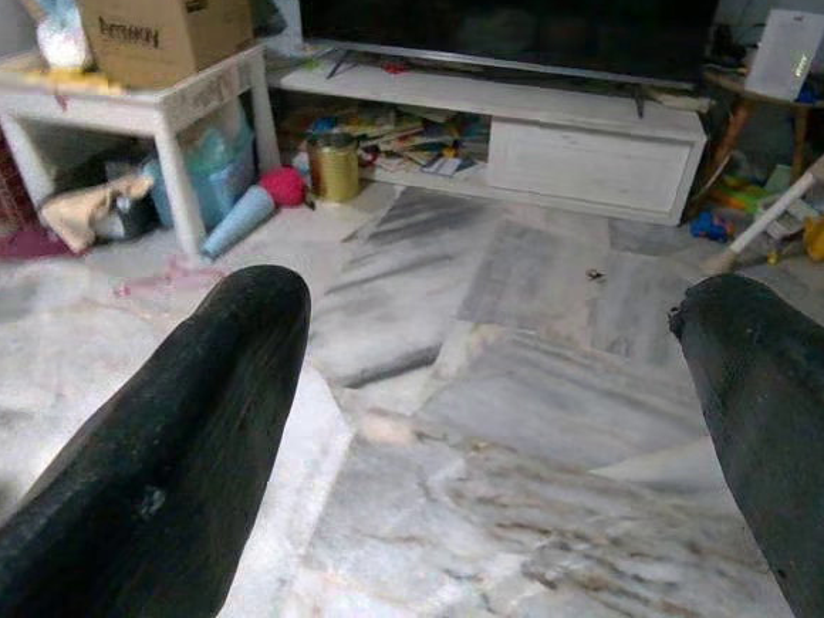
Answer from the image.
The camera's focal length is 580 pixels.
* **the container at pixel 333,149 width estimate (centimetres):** 13
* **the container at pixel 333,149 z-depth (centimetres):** 154
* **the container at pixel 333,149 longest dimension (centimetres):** 18
